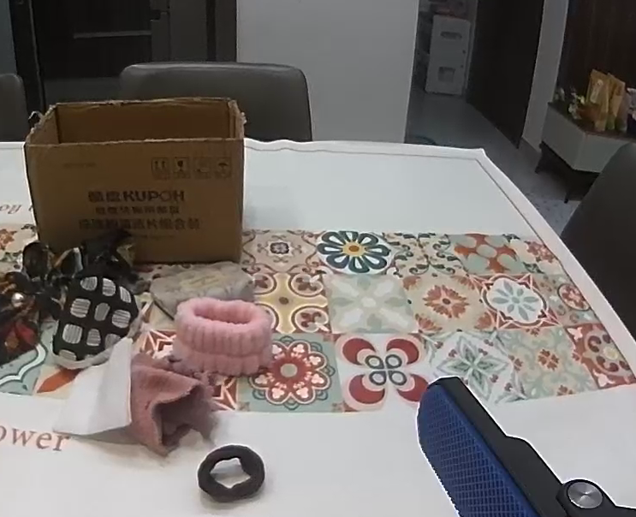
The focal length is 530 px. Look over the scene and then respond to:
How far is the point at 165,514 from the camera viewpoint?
33.9 cm

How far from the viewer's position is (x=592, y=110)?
7.685 ft

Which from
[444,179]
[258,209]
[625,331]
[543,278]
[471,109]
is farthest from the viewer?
[471,109]

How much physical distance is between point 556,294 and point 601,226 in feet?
0.819

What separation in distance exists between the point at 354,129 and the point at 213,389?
148.3 centimetres

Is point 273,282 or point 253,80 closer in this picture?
point 273,282

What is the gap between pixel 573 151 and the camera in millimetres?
2379

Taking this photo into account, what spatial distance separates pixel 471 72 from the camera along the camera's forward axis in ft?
12.078

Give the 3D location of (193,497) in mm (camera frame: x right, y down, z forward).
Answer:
(-84, 178, 354)

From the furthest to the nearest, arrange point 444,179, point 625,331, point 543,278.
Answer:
1. point 444,179
2. point 543,278
3. point 625,331

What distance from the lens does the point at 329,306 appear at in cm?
55.5

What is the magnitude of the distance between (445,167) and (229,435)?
0.632 metres

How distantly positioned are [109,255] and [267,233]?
0.690ft

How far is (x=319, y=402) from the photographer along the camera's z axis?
1.466 feet

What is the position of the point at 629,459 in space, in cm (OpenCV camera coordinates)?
(30.5, 18.7, 41.2)

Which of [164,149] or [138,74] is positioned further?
[138,74]

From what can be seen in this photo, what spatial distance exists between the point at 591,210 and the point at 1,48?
1.886 metres

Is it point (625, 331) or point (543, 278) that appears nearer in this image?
point (625, 331)

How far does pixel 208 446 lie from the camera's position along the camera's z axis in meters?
0.394

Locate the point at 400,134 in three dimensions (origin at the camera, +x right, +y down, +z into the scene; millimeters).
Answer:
(299, -426, 1814)

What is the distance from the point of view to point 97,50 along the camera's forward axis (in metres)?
3.234

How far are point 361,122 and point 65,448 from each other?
157.7 cm

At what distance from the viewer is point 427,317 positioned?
0.555 m
